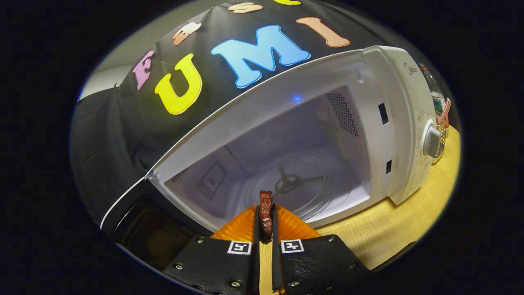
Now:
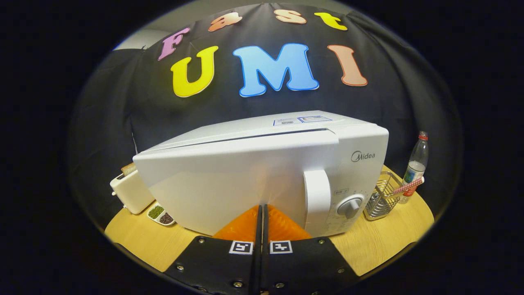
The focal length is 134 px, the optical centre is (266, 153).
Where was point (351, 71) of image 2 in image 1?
[329, 35]
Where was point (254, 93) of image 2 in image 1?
[251, 80]
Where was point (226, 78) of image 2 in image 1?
[215, 77]
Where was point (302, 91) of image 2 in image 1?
[297, 64]
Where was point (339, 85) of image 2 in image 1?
[327, 50]
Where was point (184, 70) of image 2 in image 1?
[169, 87]
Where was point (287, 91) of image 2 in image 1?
[283, 68]
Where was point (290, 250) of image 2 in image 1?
on the gripper
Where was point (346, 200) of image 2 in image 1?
[427, 130]
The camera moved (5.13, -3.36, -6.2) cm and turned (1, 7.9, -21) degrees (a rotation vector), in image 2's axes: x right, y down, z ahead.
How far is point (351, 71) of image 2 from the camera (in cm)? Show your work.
Match in image 1: (329, 35)
Lens distortion: too large to triangulate
Depth ~ 42.2 cm
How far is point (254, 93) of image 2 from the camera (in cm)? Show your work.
Match in image 1: (251, 80)
Lens distortion: too large to triangulate
Depth ~ 52.4 cm
